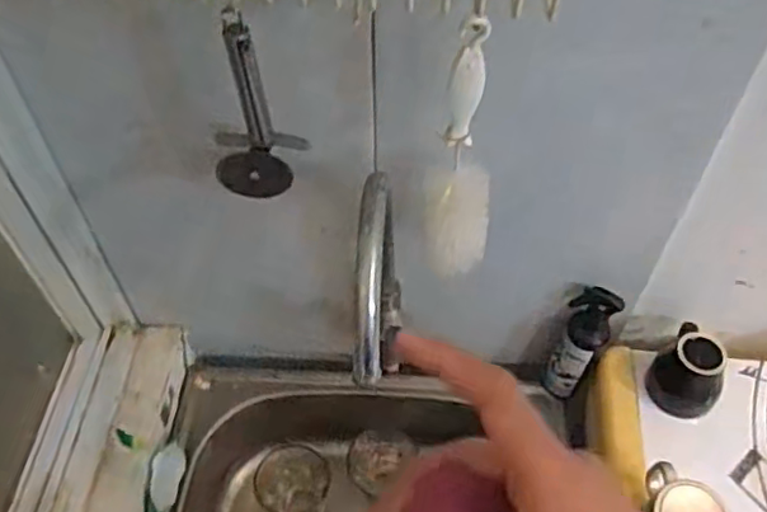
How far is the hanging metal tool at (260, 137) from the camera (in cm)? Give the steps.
Edge pixels: (240, 11), (229, 190)
Actual size across the view ≈ 13.4 cm
Size in the image = sqrt((240 - 229)^2 + (190 - 11)^2) = 179 px
Focal length ≈ 720 px
Depth = focal length * actual size / size in the image = 720 * 13.4 / 179 = 53.9 cm
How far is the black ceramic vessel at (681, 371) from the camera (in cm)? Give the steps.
Edge pixels: (713, 339), (663, 411)
Actual size across the view ≈ 9.8 cm
Size in the image = sqrt((713 - 663)^2 + (411 - 339)^2) = 88 px
Depth = focal length * actual size / size in the image = 720 * 9.8 / 88 = 80.2 cm
